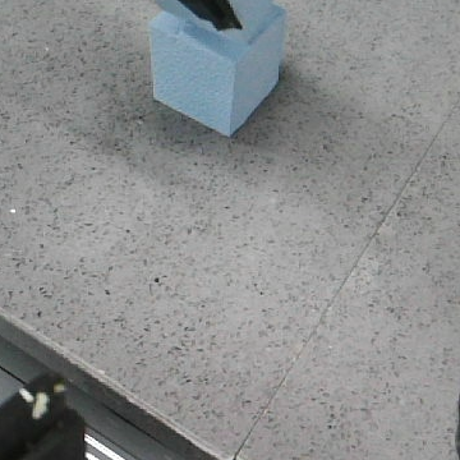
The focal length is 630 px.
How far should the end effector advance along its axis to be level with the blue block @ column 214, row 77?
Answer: The forward offset of the blue block @ column 214, row 77 from the gripper's fingertips along the gripper's pointing direction is 28.0 centimetres.
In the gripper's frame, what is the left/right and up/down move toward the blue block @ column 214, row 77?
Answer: The alignment correction needed for the blue block @ column 214, row 77 in the gripper's frame is 2.9 centimetres left and 3.1 centimetres up.
